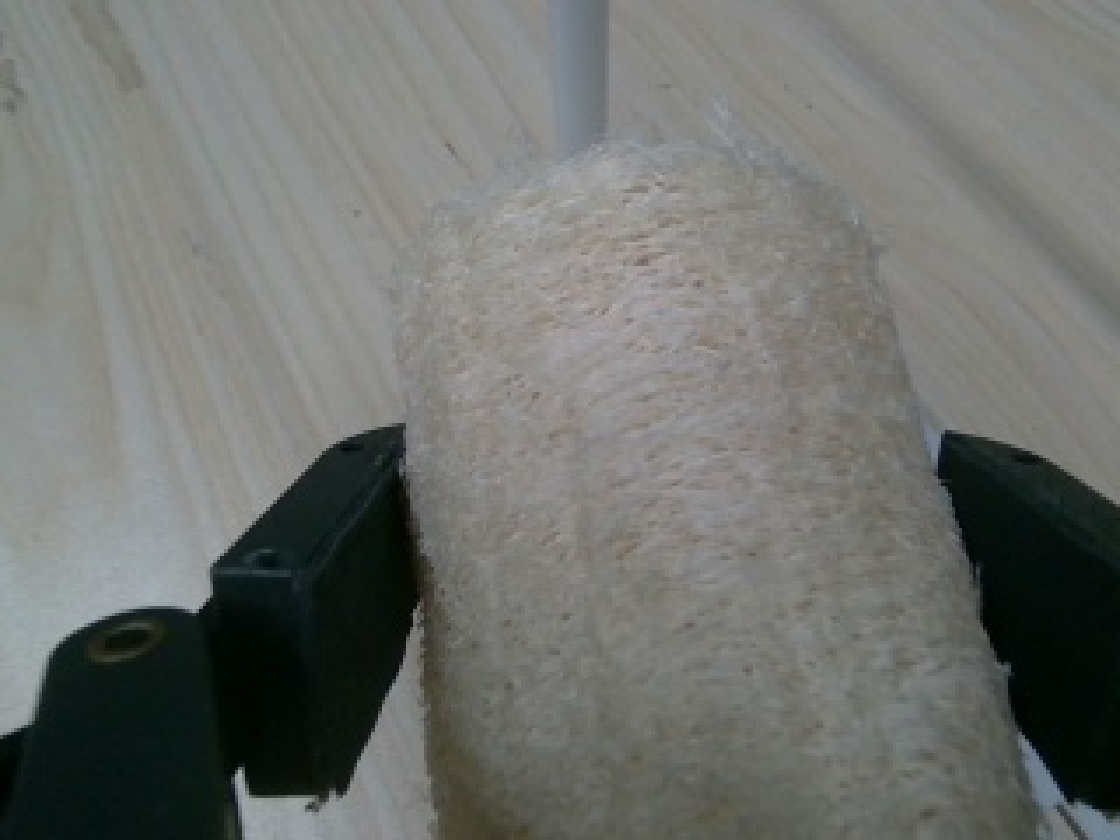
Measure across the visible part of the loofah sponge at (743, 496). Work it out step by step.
True size ~ 5.4 cm
Opposite edges: (414, 520), (934, 483)
Size in pixels = sqrt((934 - 414)**2 + (520 - 483)**2) = 521 px
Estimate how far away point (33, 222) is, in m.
0.165
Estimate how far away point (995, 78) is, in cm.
18.8
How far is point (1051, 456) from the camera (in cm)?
14.5
